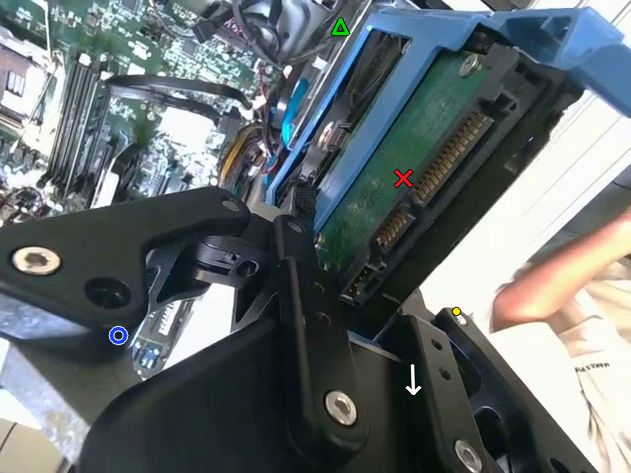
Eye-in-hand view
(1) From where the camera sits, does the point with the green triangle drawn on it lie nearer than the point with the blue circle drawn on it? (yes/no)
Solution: no
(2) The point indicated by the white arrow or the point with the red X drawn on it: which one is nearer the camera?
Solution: point indicated by the white arrow
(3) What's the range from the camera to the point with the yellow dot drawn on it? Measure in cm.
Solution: 12.1
